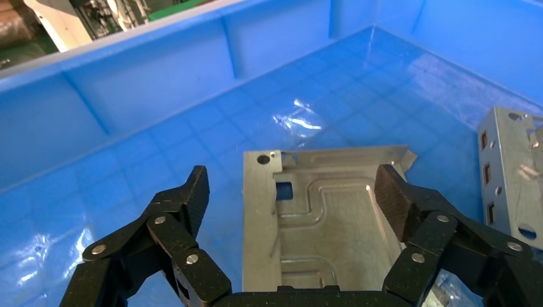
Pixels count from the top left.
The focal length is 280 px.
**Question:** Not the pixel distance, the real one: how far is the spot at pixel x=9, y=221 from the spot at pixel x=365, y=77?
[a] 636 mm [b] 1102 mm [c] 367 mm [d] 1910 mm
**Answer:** [c] 367 mm

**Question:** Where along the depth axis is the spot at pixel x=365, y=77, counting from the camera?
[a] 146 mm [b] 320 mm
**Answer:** [b] 320 mm

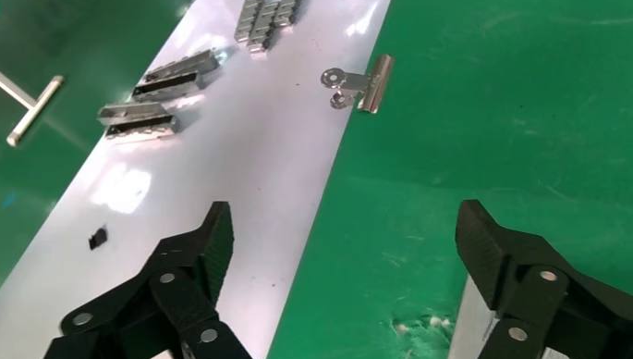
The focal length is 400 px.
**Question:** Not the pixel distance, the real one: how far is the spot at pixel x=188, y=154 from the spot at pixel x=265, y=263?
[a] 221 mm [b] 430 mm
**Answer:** [a] 221 mm

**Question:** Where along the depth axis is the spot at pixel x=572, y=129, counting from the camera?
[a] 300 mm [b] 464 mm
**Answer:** [a] 300 mm

